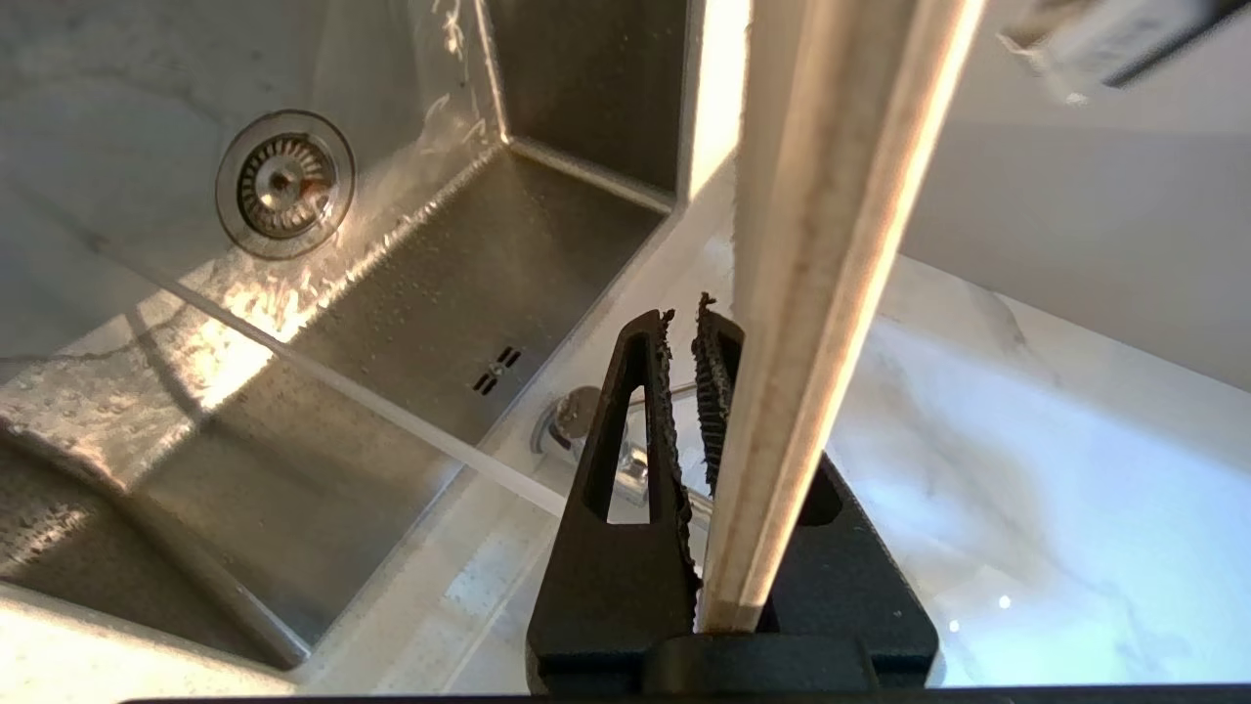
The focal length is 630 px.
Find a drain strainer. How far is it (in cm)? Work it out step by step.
Pixel: (288, 172)
Edge pixels: (285, 110), (285, 258)
Span in pixels = 258 − 110 = 148 px
Real span ≈ 11.3 cm
Distance = focal length × real span ÷ span in pixels = 630 × 11.3 ÷ 148 = 48.1 cm
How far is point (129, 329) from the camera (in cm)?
41.5
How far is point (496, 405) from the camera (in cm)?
51.3
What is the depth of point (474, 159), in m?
0.645
